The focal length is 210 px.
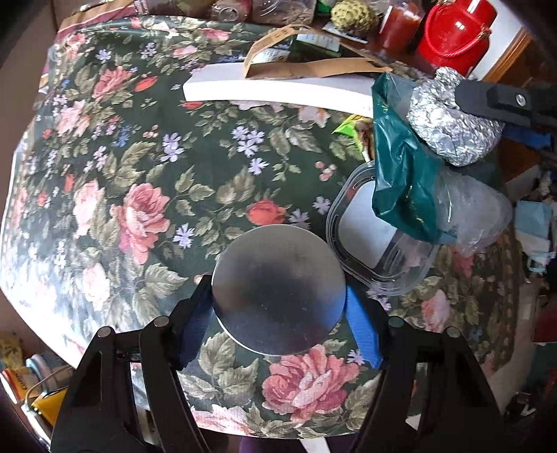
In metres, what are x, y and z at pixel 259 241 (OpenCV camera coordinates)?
(-0.010, 0.009, 0.108)

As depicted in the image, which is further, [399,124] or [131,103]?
[131,103]

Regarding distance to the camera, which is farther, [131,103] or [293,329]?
[131,103]

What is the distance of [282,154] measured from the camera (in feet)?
0.476

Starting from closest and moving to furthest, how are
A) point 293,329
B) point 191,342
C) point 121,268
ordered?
1. point 191,342
2. point 293,329
3. point 121,268

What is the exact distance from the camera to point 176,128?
148mm

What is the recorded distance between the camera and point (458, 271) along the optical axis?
13.0 centimetres

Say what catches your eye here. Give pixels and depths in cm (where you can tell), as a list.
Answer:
- yellow-green wrapper (352, 128): 14.6 cm
- clear plastic container (376, 244)
- round metal tin (278, 289): 10.3 cm
- green bag (397, 168): 9.7 cm
- floral tablecloth (139, 174): 13.6 cm

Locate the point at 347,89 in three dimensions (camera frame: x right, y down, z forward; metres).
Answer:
(0.050, -0.099, 0.128)

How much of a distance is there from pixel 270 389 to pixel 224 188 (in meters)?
0.133

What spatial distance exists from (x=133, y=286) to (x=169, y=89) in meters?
0.182

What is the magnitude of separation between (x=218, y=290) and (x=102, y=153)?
169 mm

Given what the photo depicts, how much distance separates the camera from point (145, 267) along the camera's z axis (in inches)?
4.70

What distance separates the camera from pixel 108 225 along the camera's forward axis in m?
0.124

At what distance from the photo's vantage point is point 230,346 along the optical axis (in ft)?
0.363

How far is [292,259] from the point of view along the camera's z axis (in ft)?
0.349

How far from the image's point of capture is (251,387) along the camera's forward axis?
10.4 cm

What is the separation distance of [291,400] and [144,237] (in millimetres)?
144
